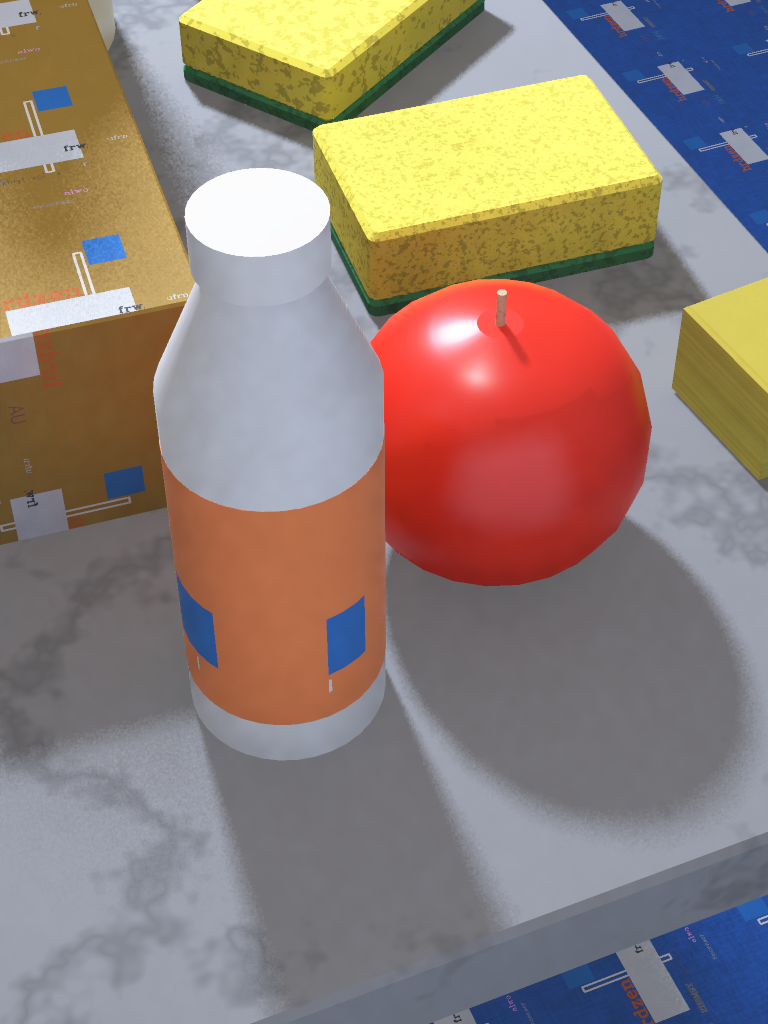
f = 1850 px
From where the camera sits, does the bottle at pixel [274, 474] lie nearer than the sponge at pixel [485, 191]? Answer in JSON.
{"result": true}
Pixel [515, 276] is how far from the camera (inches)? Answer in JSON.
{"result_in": 23.7}
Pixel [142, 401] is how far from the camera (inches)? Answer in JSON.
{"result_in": 19.9}
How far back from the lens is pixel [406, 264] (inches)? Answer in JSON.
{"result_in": 23.0}
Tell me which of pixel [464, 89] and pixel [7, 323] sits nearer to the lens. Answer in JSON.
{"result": "pixel [7, 323]"}
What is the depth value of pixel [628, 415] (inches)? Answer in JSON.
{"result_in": 18.8}
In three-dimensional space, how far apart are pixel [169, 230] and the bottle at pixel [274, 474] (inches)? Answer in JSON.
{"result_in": 5.2}
